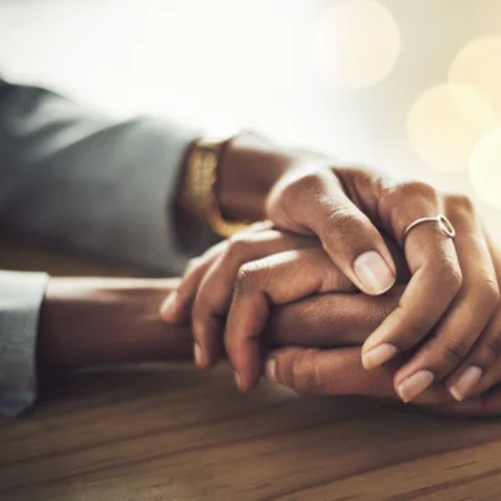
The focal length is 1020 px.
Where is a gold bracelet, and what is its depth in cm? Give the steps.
Pixel: (206, 185)
Edges: (199, 139), (221, 236)
Apparent span = sqrt((221 - 199)**2 + (236 - 139)**2) = 99 px
Actual span ~ 5.1 cm
Distance from the camera = focal length * actual span / apparent span = 1020 * 5.1 / 99 = 52.5 cm
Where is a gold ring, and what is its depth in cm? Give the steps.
Pixel: (434, 218)
Edges: (406, 227), (453, 227)
Apparent span = 453 - 406 = 47 px
Actual span ~ 1.9 cm
Distance from the camera = focal length * actual span / apparent span = 1020 * 1.9 / 47 = 41.2 cm
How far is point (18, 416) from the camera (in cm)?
40.9
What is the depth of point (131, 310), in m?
0.44
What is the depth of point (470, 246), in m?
0.41
